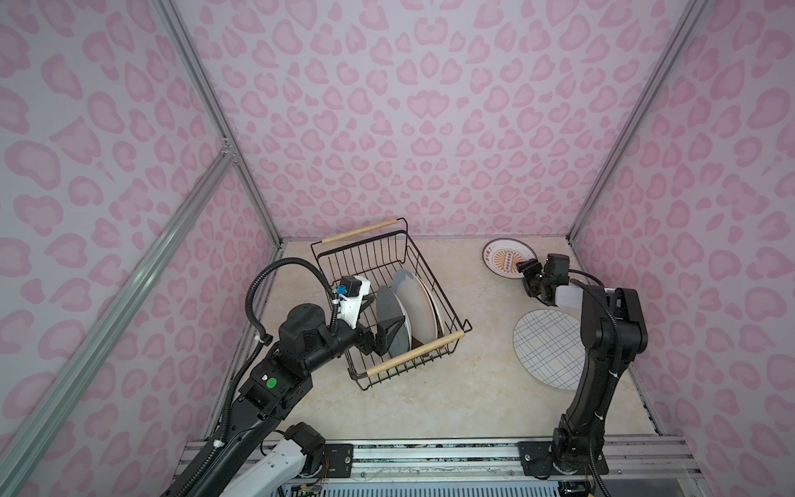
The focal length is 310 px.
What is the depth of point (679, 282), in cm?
79.6
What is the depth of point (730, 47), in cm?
65.6
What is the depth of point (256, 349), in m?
0.53
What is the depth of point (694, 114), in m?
0.74
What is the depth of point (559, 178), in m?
1.07
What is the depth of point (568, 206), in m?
1.16
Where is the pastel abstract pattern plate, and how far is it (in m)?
(420, 298), 0.807 m
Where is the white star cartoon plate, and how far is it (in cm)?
(434, 307), 78.5 cm
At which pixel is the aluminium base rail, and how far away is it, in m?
(453, 460), 0.758 m
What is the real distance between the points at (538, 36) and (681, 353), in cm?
87.8
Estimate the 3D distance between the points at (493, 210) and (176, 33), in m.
1.02
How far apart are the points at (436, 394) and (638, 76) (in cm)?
100.9
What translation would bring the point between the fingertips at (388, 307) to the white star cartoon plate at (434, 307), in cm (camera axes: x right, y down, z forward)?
11.0, 1.9, 13.2
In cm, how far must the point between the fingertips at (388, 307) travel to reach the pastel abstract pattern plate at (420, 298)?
17.0
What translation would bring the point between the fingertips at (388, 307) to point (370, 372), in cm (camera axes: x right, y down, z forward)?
-4.2, 15.2, 4.0
